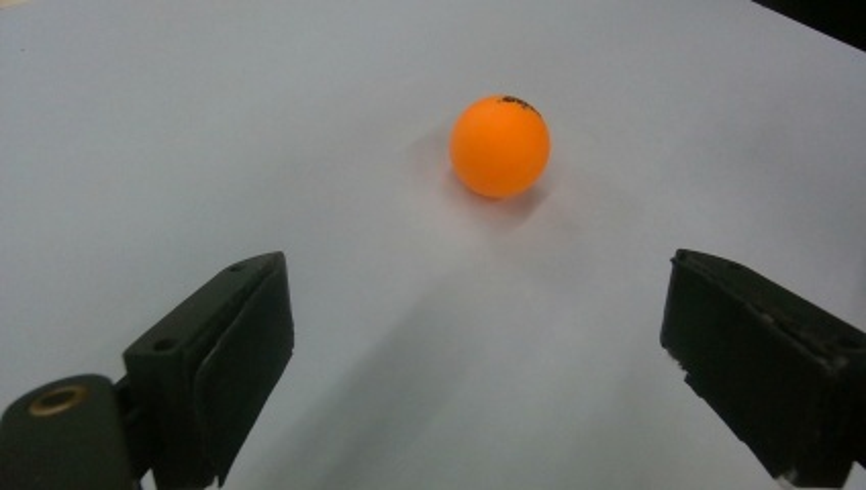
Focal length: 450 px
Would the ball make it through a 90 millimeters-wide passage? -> yes
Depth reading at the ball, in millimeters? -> about 163 millimeters
